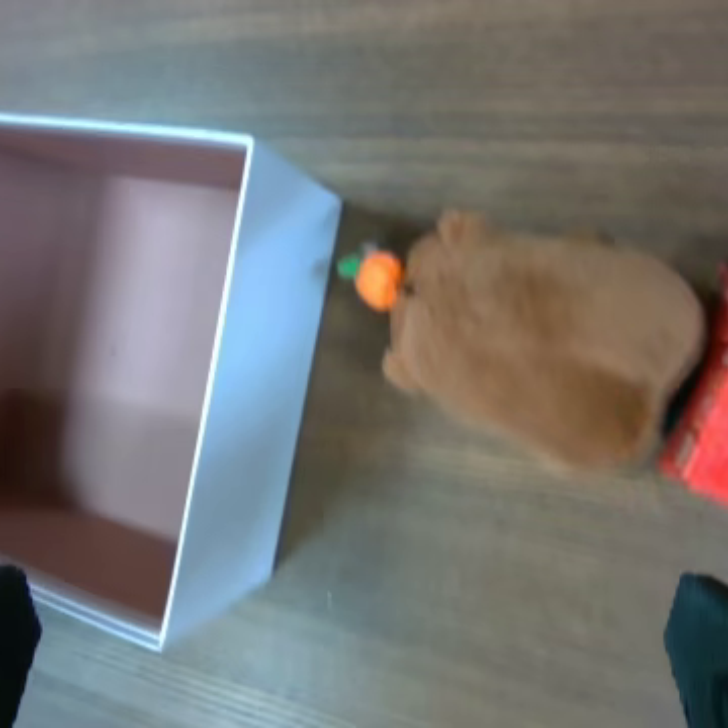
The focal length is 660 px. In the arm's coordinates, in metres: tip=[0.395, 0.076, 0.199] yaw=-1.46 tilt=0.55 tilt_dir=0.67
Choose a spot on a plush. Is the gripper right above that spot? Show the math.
Plush: at (547, 324)
Where the gripper would land: (497, 454)
Error right in the image: about 0.024 m
Error up in the image: about 0.053 m
Image right, in the arm's axes = (cos(yaw), sin(yaw)) = (cos(-1.46), sin(-1.46)) = (0.111, -0.994)
Image up, in the arm's axes = (-sin(yaw), cos(yaw)) = (0.994, 0.111)
Move = error right * image right + error up * image up = 0.024 * (0.111, -0.994) + 0.053 * (0.994, 0.111) = (0.055, -0.018) m
New position = tip + move = (0.395, 0.076) + (0.055, -0.018) = (0.450, 0.058) m
Length of the move = sqrt(0.055^2 + (-0.018)^2) = 0.058 m
Lined up (within 0.02 m)? 0.058 >= 0.02, so no
